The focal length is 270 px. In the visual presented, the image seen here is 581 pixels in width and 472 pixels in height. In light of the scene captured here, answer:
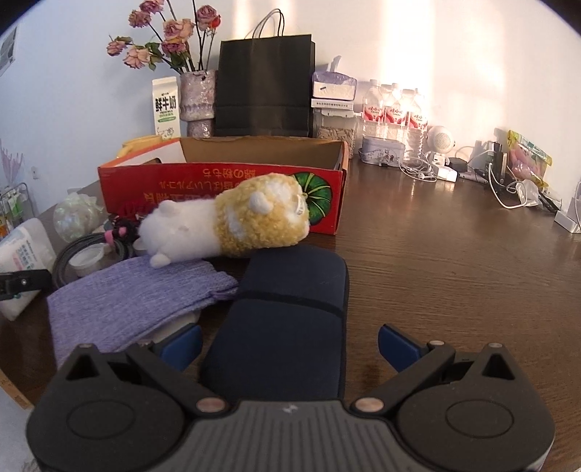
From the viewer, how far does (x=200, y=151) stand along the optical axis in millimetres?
483

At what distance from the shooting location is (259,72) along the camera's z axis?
0.568 m

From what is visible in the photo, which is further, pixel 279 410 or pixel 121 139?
pixel 121 139

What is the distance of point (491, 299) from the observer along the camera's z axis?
0.664 feet

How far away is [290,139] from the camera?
444mm

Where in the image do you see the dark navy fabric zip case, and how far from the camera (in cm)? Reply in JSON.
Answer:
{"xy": [287, 320], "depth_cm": 14.4}

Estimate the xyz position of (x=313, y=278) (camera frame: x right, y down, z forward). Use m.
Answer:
(0.014, 0.011, 0.173)

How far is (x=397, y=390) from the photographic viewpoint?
6.1 cm

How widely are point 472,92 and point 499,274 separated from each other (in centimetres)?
67.2

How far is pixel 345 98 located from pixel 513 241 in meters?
0.479

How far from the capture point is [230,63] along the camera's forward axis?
22.08 inches

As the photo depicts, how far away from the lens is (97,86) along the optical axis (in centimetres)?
71.0

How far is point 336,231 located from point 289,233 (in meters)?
0.115

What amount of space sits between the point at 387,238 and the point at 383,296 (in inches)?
4.04

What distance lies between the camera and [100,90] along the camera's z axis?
719 millimetres

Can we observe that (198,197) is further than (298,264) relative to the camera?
Yes

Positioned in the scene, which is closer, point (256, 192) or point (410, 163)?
point (256, 192)

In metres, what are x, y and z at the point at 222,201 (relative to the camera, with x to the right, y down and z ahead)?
(-0.054, -0.047, 0.202)
